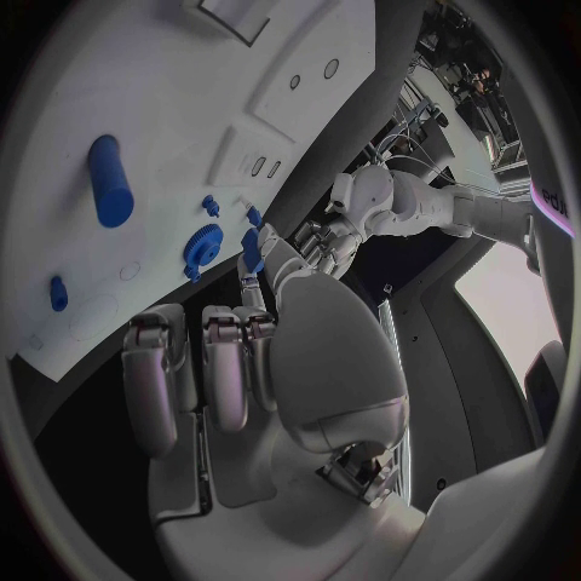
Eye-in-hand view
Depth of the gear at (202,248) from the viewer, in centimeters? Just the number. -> 19.6
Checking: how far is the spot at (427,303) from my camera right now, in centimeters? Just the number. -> 194.2
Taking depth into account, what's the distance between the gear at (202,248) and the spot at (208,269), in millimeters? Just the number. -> 113
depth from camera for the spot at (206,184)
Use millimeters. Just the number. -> 138
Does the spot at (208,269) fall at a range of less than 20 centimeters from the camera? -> no
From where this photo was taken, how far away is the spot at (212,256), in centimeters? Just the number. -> 22.1
